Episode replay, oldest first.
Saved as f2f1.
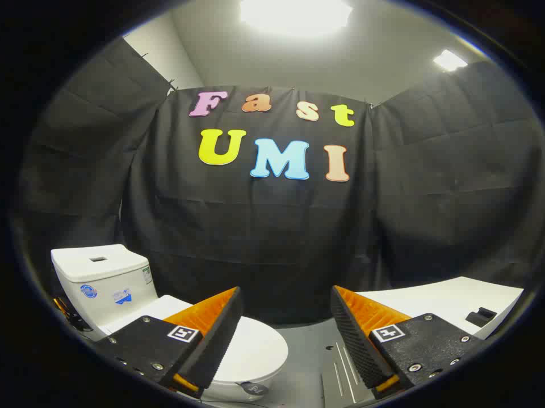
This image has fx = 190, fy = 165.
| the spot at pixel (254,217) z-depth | 101cm |
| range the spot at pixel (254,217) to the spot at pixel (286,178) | 31cm |
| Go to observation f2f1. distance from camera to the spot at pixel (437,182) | 64cm |
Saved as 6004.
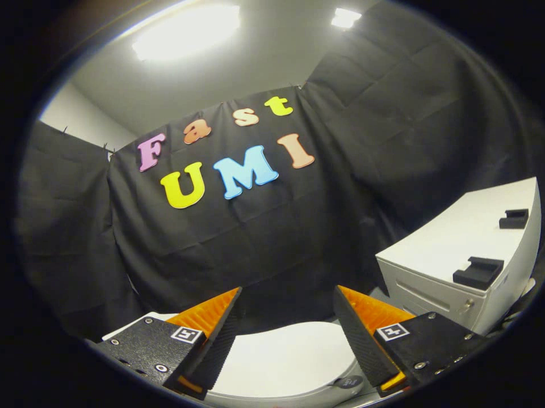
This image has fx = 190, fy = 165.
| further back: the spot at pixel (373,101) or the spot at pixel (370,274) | the spot at pixel (370,274) |
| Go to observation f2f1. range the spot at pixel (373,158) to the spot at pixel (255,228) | 92cm |
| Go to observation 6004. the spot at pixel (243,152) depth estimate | 112cm |
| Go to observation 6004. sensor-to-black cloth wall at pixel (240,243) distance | 97cm |
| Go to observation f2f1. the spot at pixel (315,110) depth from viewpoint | 118cm |
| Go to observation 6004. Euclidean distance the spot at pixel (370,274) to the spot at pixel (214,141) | 142cm |
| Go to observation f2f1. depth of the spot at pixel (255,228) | 100cm |
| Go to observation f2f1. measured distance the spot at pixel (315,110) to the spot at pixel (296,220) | 93cm |
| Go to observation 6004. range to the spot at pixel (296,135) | 117cm |
